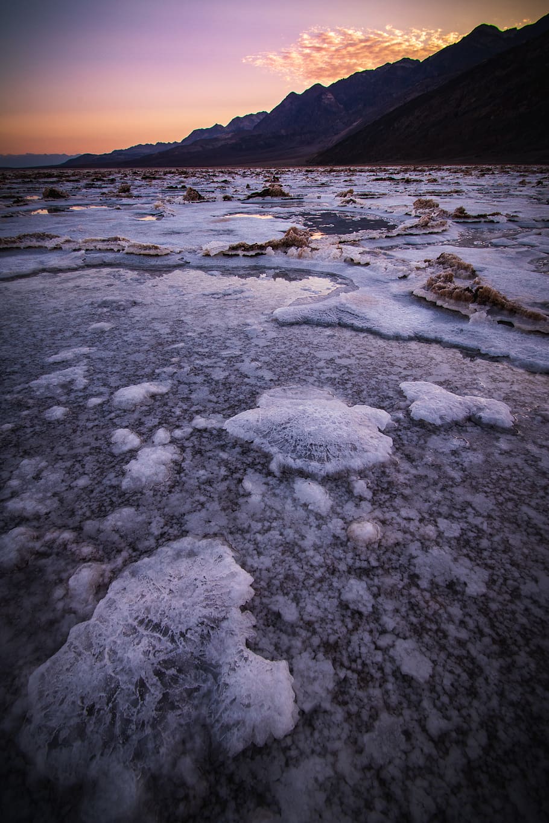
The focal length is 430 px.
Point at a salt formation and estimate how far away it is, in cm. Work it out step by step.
Position in the image: (157, 678)
Endpoints: (41, 772), (251, 594)
Size in pixels = √((251 - 41)² + (772 - 594)²) = 275 px
True size ≈ 34.0 cm
Depth = focal length × true size / size in pixels = 430 × 34.0 / 275 = 53.2 cm
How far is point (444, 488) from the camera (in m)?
0.674
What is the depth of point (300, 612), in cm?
57.1
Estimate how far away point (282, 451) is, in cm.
71.6
